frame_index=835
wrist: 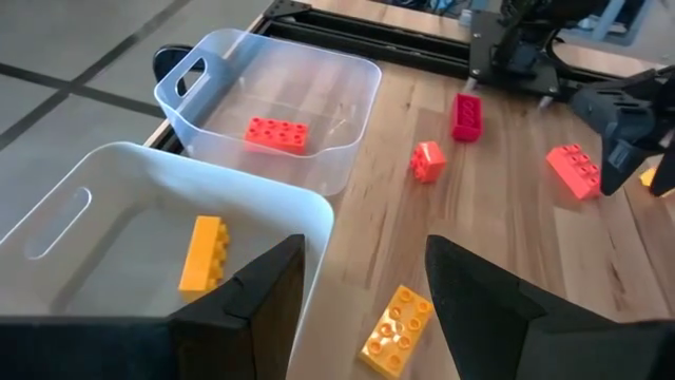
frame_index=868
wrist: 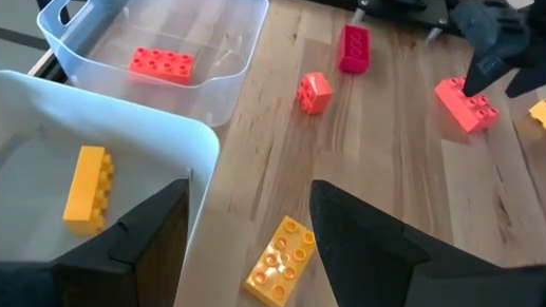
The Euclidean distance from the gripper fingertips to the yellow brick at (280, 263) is 16.8 cm.
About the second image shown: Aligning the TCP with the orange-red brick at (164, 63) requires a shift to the left.
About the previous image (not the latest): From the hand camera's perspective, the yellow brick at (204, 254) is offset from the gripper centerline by 8.0 cm down.
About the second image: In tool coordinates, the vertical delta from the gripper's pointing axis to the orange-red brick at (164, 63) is 0.7 cm up.
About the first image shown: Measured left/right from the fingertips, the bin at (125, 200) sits 19.9 cm left.
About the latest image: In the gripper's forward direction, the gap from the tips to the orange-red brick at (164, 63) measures 26.1 cm.
